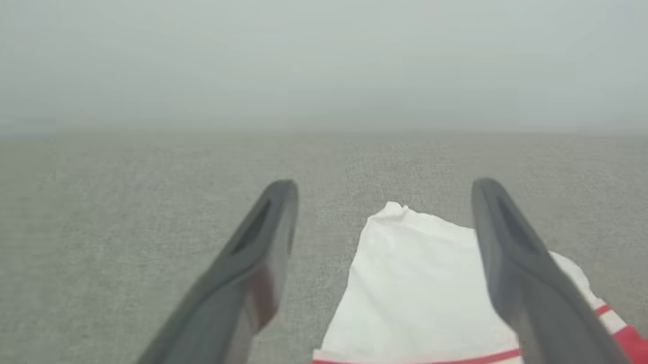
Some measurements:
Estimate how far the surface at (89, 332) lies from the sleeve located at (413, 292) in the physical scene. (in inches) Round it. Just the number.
7
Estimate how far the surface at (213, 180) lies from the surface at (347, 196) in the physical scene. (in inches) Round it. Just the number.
4
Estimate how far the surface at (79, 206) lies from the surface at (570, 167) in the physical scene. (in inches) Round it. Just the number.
15
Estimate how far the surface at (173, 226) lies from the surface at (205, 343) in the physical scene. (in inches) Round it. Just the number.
10
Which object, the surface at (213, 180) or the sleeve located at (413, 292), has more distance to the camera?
surface at (213, 180)
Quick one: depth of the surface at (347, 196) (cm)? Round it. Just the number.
34
